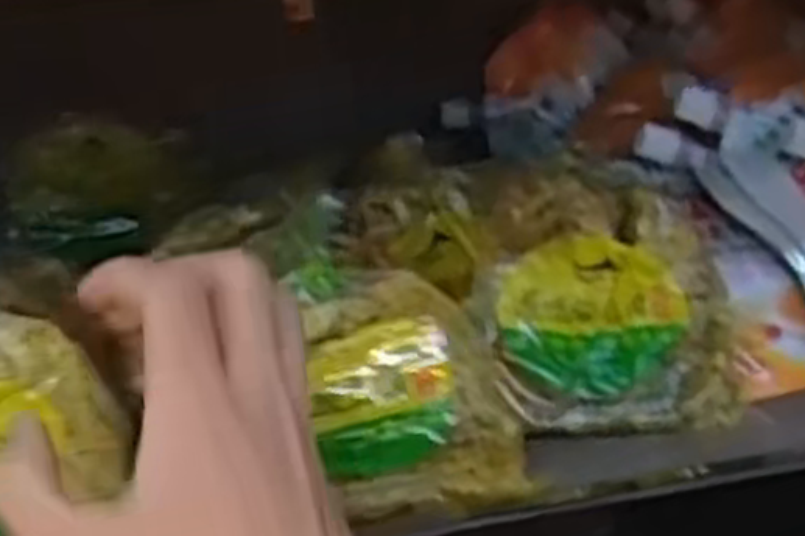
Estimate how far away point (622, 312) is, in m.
0.53
